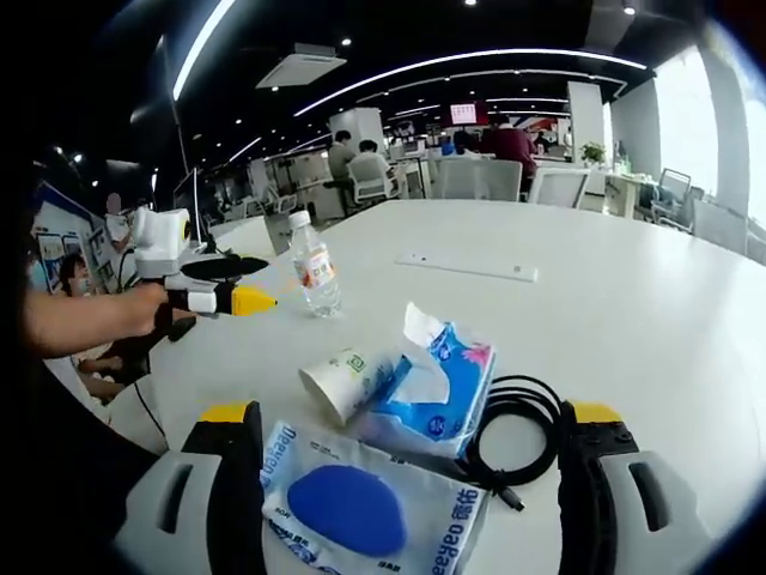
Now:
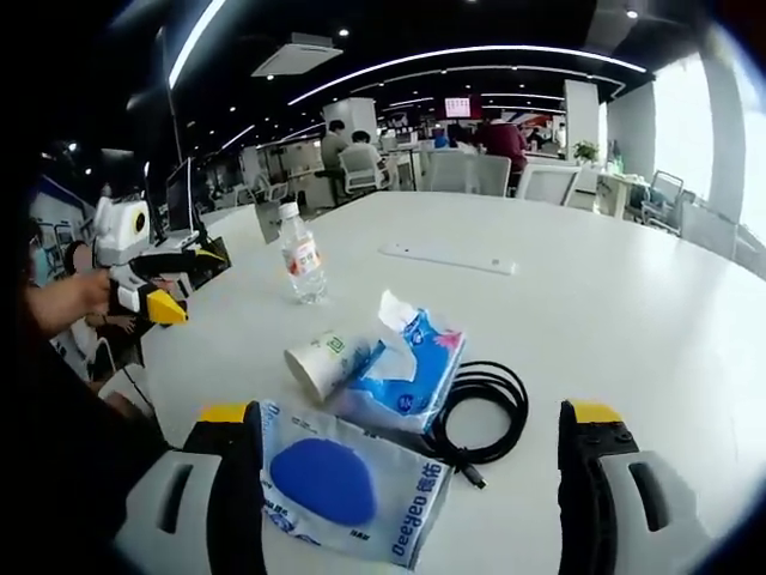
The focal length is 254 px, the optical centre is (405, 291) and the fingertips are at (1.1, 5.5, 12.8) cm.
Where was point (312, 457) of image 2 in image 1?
[335, 484]
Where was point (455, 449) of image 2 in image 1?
[491, 472]
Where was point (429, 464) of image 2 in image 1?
[464, 489]
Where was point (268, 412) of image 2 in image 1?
[283, 436]
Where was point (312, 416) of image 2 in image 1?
[333, 440]
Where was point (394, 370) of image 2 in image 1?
[424, 392]
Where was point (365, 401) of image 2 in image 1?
[392, 426]
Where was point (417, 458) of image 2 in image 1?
[450, 483]
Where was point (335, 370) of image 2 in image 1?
[356, 391]
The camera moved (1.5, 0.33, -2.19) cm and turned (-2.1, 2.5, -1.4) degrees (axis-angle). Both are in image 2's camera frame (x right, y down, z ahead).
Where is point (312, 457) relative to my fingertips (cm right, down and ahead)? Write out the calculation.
Match in image 1: (335, 484)
Lens distortion: too large to triangulate
Depth ≈ 19.6 cm
Right of the camera ≈ -9.0 cm
Down from the camera ≈ 16.0 cm
From the fingertips = (right, down, depth) - fingertips = (-9.0, 16.0, 19.6) - (1.1, 5.5, 12.8) = (-10.1, 10.5, 6.8) cm
Between the fingers? no
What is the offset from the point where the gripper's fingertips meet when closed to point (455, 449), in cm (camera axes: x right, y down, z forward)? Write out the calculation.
Match in image 1: (491, 472)
Lens distortion: too large to triangulate
Depth ≈ 19.5 cm
Right of the camera ≈ 4.5 cm
Down from the camera ≈ 14.3 cm
From the fingertips = (right, down, depth) - fingertips = (4.5, 14.3, 19.5) - (1.1, 5.5, 12.8) = (3.4, 8.8, 6.7) cm
Between the fingers? no
